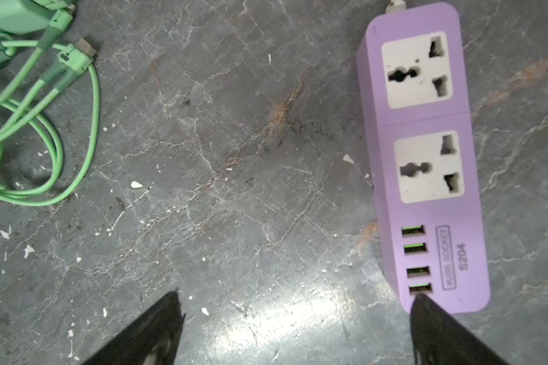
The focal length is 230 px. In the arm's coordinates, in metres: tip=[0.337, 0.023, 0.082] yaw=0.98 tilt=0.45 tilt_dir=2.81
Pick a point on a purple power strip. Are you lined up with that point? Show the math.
Purple power strip: pixel (424, 157)
Spot straight below the gripper: (307, 241)
Gap right in the image ≈ 0.066 m
Gap up in the image ≈ 0.055 m
Image right, in the arm's axes = (cos(yaw), sin(yaw)) = (cos(0.98), sin(0.98)) = (0.557, 0.830)
Image up, in the arm's axes = (-sin(yaw), cos(yaw)) = (-0.830, 0.557)
Move = gap right · image right + gap up · image up = 0.066 · (0.557, 0.830) + 0.055 · (-0.830, 0.557) = (-0.009, 0.085) m
Goal = tip + move = (0.337, 0.023) + (-0.009, 0.085) = (0.328, 0.108) m
Length of the move = √((-0.009)² + 0.085²) = 0.085 m
Lined up (within 0.02 m)? 0.085 ≥ 0.02, so no
